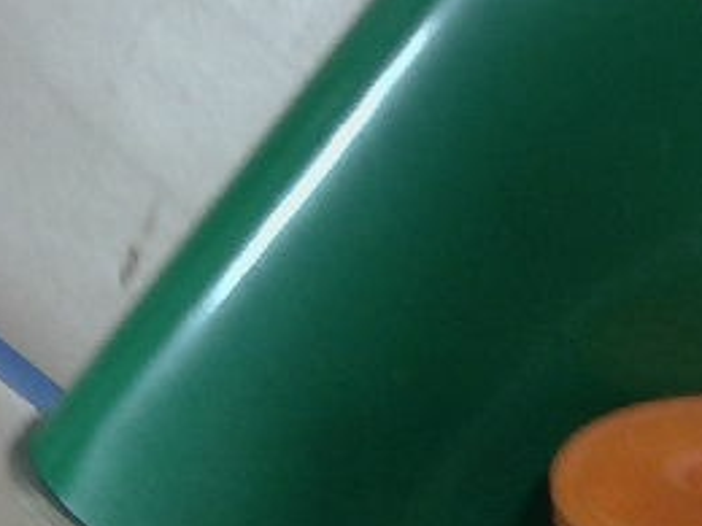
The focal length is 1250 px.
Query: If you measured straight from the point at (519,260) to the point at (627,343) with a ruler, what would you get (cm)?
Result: 2.2 centimetres
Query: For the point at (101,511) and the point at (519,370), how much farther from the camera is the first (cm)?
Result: 3.2 centimetres
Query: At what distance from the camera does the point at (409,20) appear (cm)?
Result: 19.6 centimetres
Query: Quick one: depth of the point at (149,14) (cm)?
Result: 28.6 centimetres
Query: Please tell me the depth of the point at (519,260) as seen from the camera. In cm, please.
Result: 20.4 centimetres
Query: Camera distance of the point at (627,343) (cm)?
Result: 20.4 centimetres
